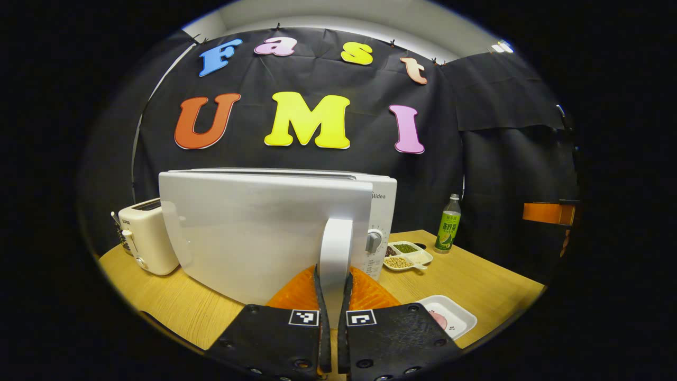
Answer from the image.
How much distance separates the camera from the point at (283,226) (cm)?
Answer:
Approximately 13.9 centimeters.
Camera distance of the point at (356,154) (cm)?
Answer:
Approximately 64.5 centimeters.
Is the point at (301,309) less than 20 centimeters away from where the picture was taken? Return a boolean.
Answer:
true
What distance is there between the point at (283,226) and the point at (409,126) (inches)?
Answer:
Just about 29.9 inches.
